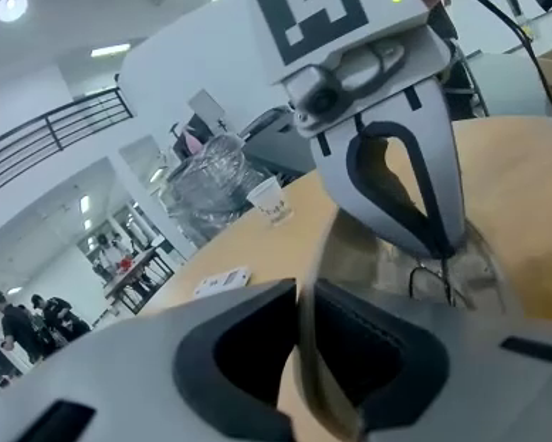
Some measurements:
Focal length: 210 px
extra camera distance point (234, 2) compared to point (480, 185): 129.6 cm
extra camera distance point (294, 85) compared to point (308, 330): 2.3 cm
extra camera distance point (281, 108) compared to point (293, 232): 125.8 cm
